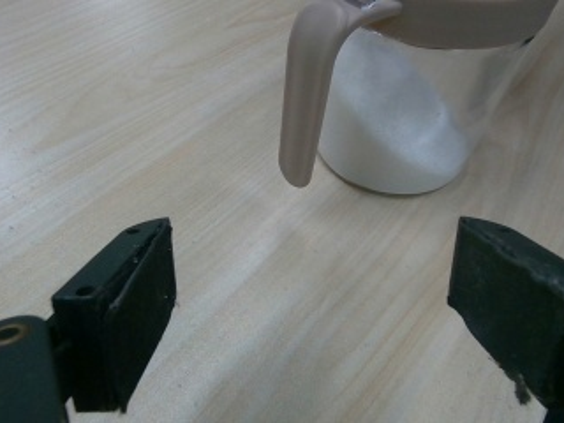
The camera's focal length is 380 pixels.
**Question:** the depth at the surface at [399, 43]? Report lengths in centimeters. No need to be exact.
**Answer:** Approx. 13 centimeters

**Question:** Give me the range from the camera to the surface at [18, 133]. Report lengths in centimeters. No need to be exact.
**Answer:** Approx. 20 centimeters

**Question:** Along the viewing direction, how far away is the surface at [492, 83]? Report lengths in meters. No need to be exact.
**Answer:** Approx. 0.14 meters

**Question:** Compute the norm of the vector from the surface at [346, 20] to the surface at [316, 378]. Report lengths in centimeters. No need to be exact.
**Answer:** Approx. 12 centimeters

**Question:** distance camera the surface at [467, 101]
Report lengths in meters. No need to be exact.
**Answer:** Approx. 0.15 meters

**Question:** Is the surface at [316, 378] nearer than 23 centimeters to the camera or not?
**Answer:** Yep

